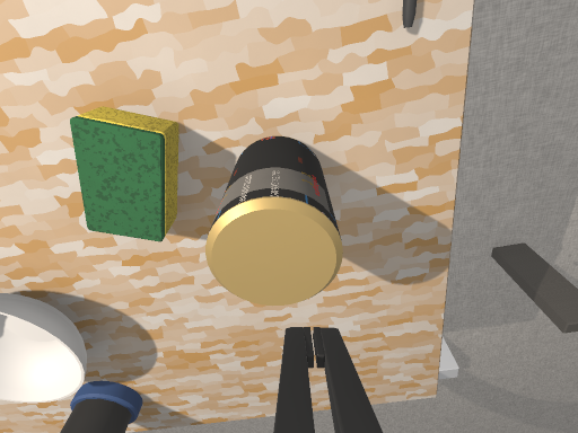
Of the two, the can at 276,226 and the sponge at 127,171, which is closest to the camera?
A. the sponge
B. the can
B
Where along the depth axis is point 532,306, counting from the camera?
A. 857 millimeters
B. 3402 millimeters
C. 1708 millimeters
C
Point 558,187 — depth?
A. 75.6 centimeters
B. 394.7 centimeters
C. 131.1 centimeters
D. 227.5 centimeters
C
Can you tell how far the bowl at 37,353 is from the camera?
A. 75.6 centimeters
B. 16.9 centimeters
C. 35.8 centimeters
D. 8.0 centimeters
C
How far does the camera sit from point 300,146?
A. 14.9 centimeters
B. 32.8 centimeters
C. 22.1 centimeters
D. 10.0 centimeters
C
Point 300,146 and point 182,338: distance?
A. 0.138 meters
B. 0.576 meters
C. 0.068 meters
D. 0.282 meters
D
